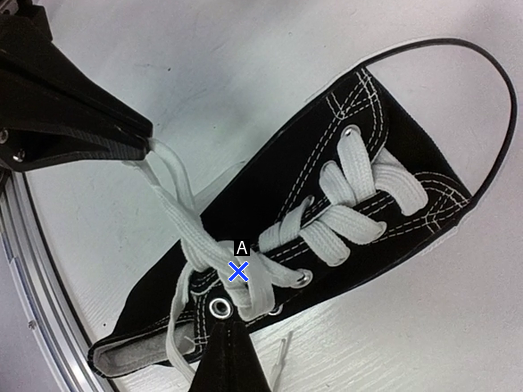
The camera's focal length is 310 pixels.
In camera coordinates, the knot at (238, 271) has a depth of 10.6 cm.
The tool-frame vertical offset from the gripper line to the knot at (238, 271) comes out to 1.0 cm up.
